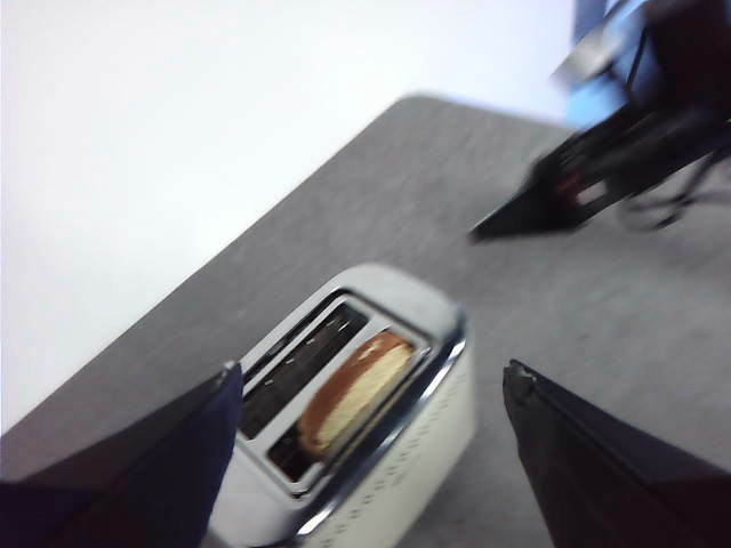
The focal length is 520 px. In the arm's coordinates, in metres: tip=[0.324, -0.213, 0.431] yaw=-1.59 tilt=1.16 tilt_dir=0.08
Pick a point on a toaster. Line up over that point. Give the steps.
Toaster: at (390, 440)
Spot straight below the gripper: below the picture
Offset right in the picture: about -0.042 m
Offset up in the picture: about 0.109 m
Picture right, in the arm's axes = (cos(yaw), sin(yaw)) = (cos(-1.59), sin(-1.59)) = (-0.019, -1.000)
Picture up, in the arm's axes = (-sin(yaw), cos(yaw)) = (1.000, -0.019)
Move = offset right * picture right + offset up * picture up = -0.042 * (-0.019, -1.000) + 0.109 * (1.000, -0.019) = (0.110, 0.040) m
Target = tip + move = (0.324, -0.213) + (0.110, 0.040) = (0.434, -0.173) m
Length of the move = sqrt(0.110^2 + 0.040^2) = 0.117 m
Already lined up (within 0.02 m)? 0.117 >= 0.02, so no
